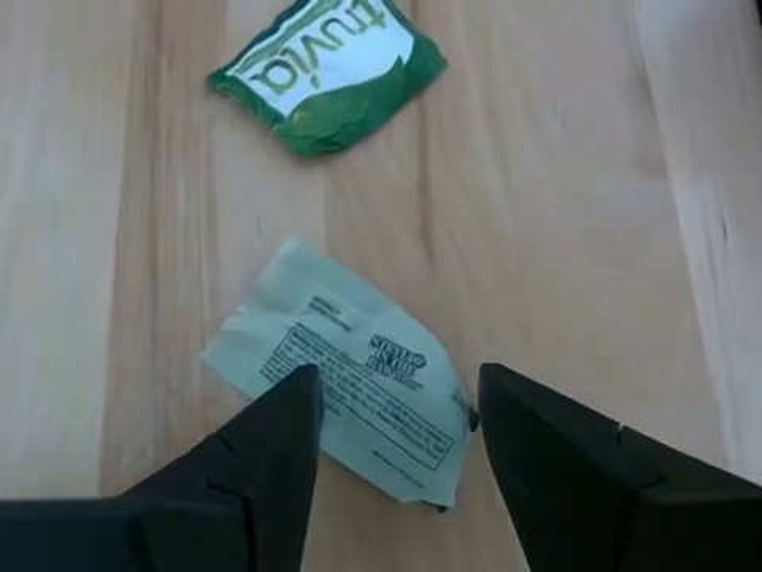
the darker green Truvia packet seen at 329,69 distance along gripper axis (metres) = 0.04
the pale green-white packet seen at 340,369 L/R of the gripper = left
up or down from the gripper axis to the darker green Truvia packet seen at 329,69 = up
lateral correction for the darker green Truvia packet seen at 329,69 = left
